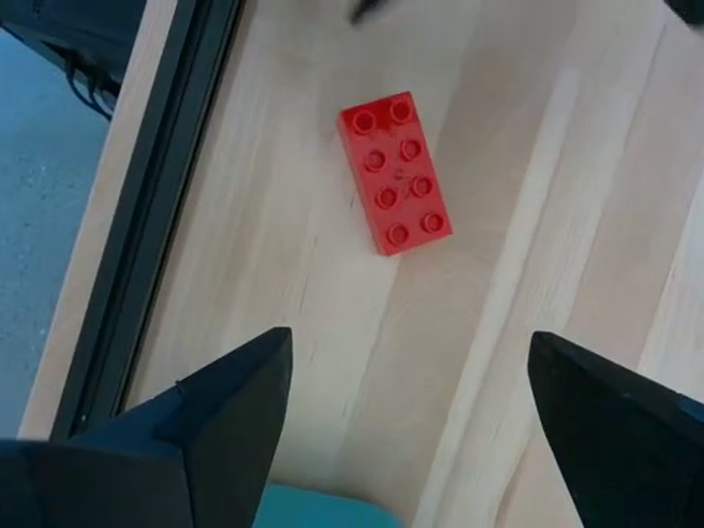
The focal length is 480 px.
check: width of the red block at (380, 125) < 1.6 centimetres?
no

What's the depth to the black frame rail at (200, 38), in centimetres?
19 centimetres from the camera.

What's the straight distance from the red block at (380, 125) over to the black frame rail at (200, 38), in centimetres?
8 centimetres

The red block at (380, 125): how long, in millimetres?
Approximately 64 millimetres.

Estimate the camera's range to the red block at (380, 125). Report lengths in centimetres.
It's about 20 centimetres away.

